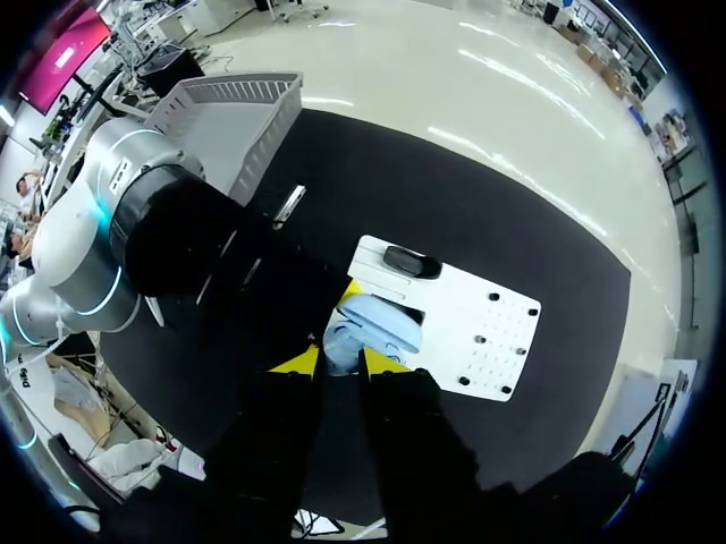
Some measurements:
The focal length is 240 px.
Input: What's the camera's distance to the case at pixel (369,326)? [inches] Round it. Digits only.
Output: 5
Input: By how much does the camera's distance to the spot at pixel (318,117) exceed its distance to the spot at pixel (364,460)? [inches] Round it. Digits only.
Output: 3
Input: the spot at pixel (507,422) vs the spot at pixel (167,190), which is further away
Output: spot at pixel (507,422)
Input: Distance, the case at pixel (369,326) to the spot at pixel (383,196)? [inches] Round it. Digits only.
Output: 9
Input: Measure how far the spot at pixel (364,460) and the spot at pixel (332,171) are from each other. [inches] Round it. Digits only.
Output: 17
